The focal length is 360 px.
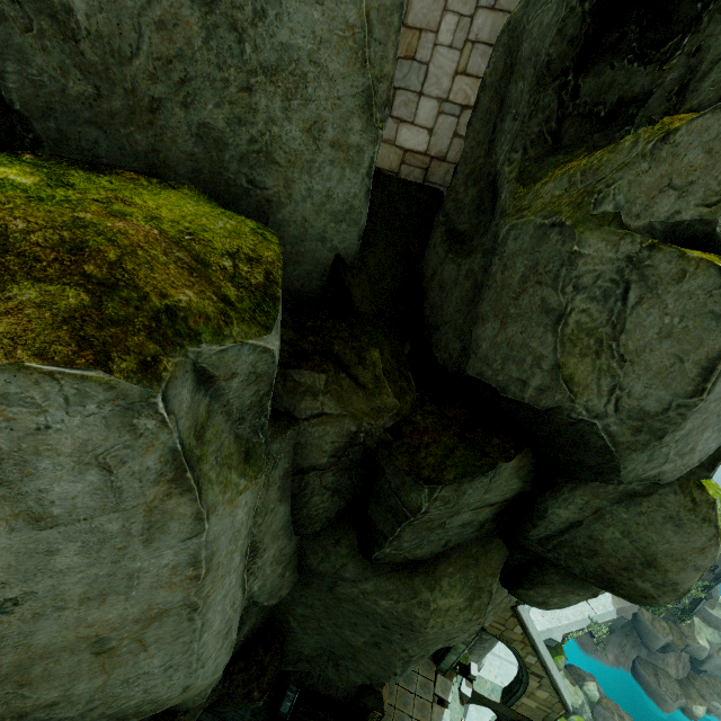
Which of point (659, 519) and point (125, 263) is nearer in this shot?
point (125, 263)

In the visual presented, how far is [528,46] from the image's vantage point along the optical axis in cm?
329

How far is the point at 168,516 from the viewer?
2.07 m

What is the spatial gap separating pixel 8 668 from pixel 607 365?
14.1 ft

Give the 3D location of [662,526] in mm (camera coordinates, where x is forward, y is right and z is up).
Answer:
(3898, 3271, -1797)

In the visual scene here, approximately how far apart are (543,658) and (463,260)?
2058cm

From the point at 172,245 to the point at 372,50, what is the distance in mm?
2300

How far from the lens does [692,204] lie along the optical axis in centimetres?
230

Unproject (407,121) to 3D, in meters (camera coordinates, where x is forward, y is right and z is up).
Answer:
(5.47, 0.71, 3.63)

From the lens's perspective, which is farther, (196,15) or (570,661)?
(570,661)

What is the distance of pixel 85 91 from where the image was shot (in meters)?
2.50

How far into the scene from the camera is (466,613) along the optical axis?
5133 mm

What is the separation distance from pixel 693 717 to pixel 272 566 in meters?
51.1

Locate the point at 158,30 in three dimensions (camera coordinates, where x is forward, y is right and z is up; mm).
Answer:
(2436, -1366, 2226)

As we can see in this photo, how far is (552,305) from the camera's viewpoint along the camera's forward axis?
2783mm

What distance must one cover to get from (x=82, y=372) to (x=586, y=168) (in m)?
3.40

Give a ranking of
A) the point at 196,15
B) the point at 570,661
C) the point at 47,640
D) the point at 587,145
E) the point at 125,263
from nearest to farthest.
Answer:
the point at 125,263, the point at 47,640, the point at 196,15, the point at 587,145, the point at 570,661

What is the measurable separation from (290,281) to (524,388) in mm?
2417

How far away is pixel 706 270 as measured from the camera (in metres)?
2.30

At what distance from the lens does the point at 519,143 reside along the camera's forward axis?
342 cm

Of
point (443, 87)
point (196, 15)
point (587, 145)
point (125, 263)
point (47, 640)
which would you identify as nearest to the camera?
point (125, 263)

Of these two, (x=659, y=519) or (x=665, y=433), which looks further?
(x=659, y=519)

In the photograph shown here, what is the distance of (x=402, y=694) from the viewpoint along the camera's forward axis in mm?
17719
